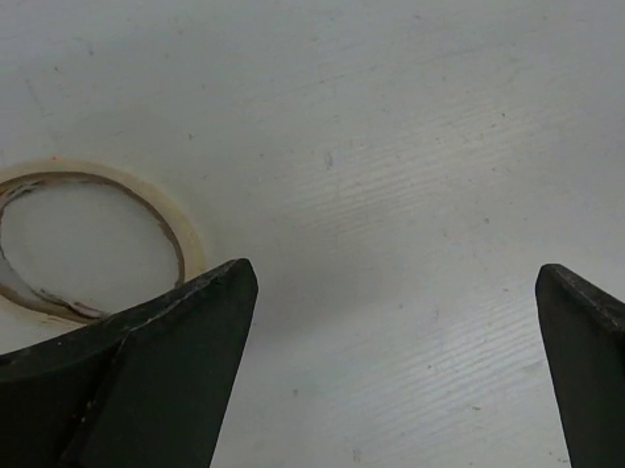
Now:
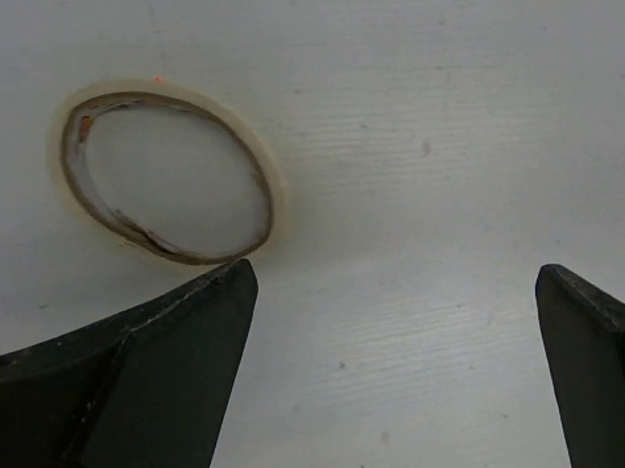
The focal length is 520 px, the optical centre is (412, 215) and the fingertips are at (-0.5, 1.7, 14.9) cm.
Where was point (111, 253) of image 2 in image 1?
[39, 329]
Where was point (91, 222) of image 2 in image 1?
[11, 305]
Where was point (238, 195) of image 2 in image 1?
[150, 249]
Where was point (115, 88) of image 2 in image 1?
[12, 175]
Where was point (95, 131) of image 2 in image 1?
[6, 220]
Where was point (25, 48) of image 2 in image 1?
out of view
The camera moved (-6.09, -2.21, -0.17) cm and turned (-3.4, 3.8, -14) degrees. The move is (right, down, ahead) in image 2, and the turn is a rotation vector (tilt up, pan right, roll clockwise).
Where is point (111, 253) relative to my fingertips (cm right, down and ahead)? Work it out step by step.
Same point in image 1: (39, 329)
Lens distortion: small
Without the rotation = (39, 329) rotated by (3.4, -3.8, 14) degrees = (-27, 201)
Parallax in x = -27 - 111 = -138 px
Pixels from centre = -27 - 412 = -439 px
Depth = (focal length * move right - pixels from centre * move ahead) / parallax = (520 * (-6.09) - (-439) * (-0.17)) / (-138) = (-3166.8 - 74.63) / (-138) = -3241.43 / (-138) = 23.5 cm
Right of the camera: about -13.8 cm
Down from the camera: about 1.7 cm
From the fingertips = (right, down, depth) - fingertips = (-13.8, 1.7, 23.5) - (-0.5, 1.7, 14.9) = (-13.3, 0.0, 8.6) cm
Between the fingers? no
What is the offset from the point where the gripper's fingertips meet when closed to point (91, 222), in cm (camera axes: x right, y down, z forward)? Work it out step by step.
Same point in image 1: (11, 305)
Lens distortion: small
Without the rotation = (11, 305) rotated by (3.4, -3.8, 14) degrees = (-52, 169)
Parallax in x = -52 - 91 = -143 px
Pixels from centre = -52 - 412 = -464 px
Depth = (focal length * move right - pixels from centre * move ahead) / parallax = (520 * (-6.09) - (-464) * (-0.17)) / (-143) = (-3166.8 - 78.88) / (-143) = -3245.68 / (-143) = 22.7 cm
Right of the camera: about -14.2 cm
Down from the camera: about 0.3 cm
From the fingertips = (right, down, depth) - fingertips = (-14.2, 0.3, 22.7) - (-0.5, 1.7, 14.9) = (-13.7, -1.4, 7.8) cm
Between the fingers? no
